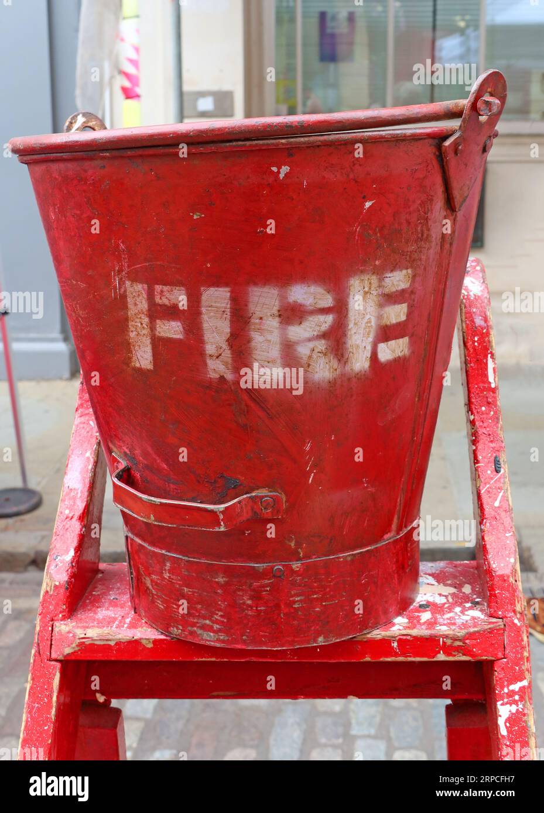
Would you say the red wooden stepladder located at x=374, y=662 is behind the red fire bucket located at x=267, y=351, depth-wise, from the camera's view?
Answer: Yes.
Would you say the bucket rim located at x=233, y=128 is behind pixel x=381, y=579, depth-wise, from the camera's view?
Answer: No.
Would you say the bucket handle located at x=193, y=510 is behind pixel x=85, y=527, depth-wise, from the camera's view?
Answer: No.
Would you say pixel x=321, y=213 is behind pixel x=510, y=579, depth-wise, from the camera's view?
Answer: No.
